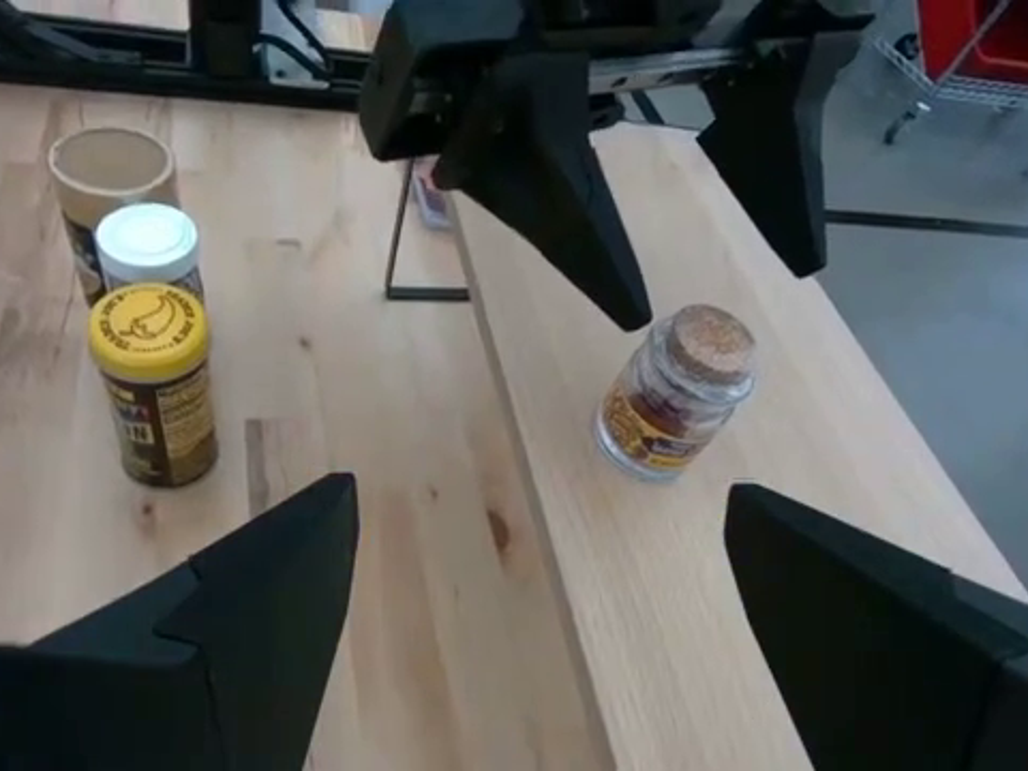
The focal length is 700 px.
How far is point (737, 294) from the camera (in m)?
0.35
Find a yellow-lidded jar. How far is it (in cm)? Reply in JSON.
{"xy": [146, 324], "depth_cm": 29.7}
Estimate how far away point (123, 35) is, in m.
0.58
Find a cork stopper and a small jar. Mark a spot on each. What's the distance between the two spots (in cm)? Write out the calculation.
Cork stopper: at (707, 335), depth: about 23.0 cm
Small jar: at (684, 384), depth: about 22.8 cm
Gap across the image: about 1.8 cm
Depth gap = 23.0 - 22.8 = 0.2 cm
Total distance = sqrt(gap across the image^2 + depth gap^2) = sqrt(1.8^2 + 0.2^2) = 1.8 cm
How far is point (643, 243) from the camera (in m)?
0.35
